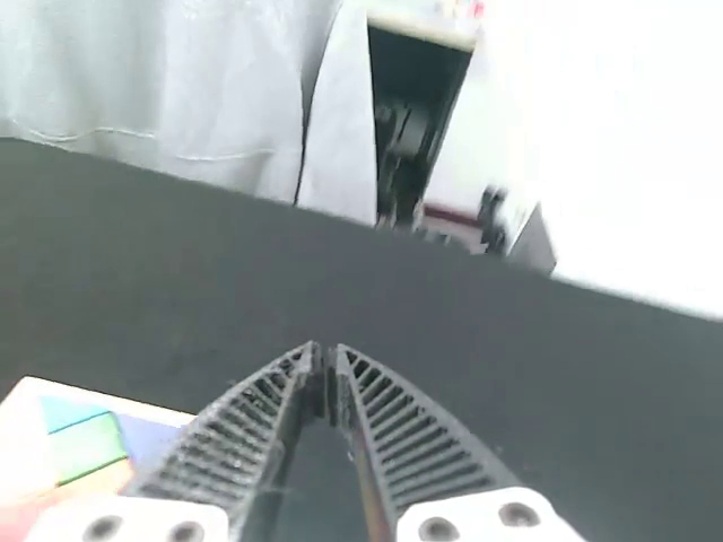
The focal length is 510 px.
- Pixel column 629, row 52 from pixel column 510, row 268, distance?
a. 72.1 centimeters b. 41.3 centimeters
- a.
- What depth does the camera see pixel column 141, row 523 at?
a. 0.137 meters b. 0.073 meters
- b.
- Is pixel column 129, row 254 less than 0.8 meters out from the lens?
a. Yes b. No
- a.
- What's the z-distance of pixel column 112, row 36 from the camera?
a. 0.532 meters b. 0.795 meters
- a.
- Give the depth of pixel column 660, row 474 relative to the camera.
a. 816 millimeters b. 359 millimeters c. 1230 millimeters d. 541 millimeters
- b.
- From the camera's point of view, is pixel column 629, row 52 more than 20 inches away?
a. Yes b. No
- a.
